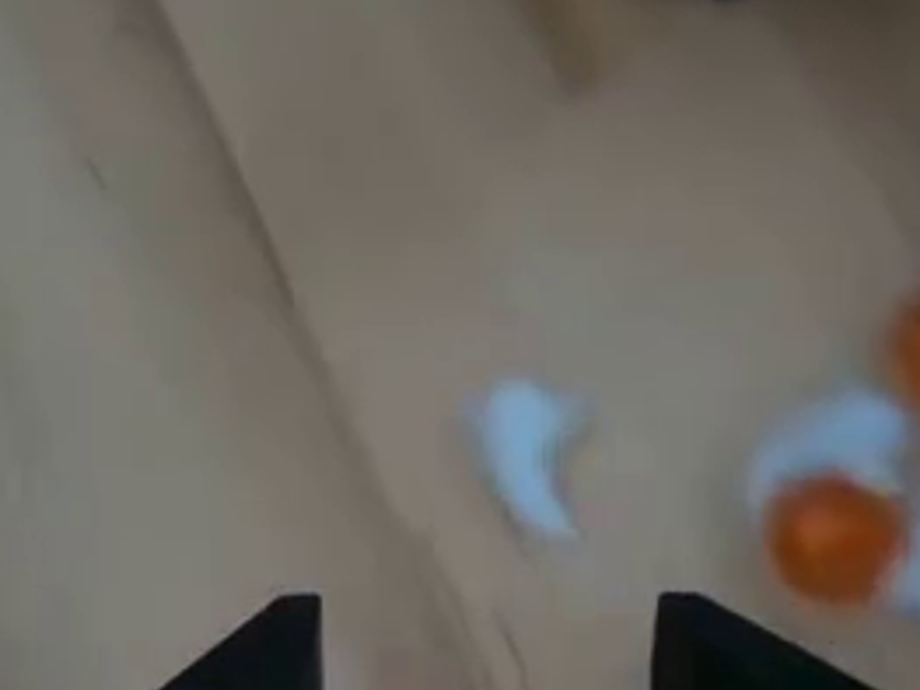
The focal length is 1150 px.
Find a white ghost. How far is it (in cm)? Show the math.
Pixel: (526, 457)
Opposite edges: (519, 528), (528, 378)
Span in pixels = sqrt((528 - 519)**2 + (528 - 378)**2) = 150 px
Actual span ~ 3.0 cm
Depth = focal length * actual span / span in pixels = 1150 * 3.0 / 150 = 23.0 cm
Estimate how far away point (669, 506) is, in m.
0.223
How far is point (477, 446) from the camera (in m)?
0.235
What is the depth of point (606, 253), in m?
0.233
